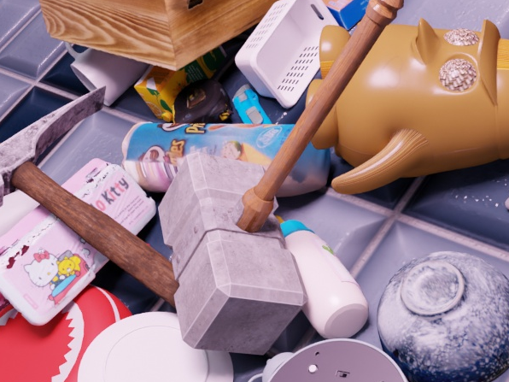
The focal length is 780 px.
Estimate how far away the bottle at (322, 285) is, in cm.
69.1
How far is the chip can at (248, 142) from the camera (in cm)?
81.6
